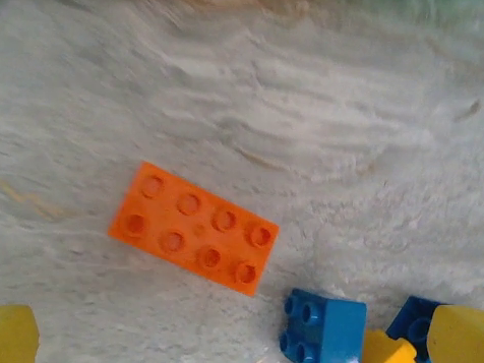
If this photo were mirrored left-to-right, would the orange-red lego @ (168, 218) then appear to the right of the blue brick @ (321, 340)?
Yes.
Suppose the blue brick @ (321, 340) and the orange-red lego @ (168, 218) swapped positions. From the camera's view, which side of the blue brick @ (321, 340) would the orange-red lego @ (168, 218) sit on, right or left?
Right.
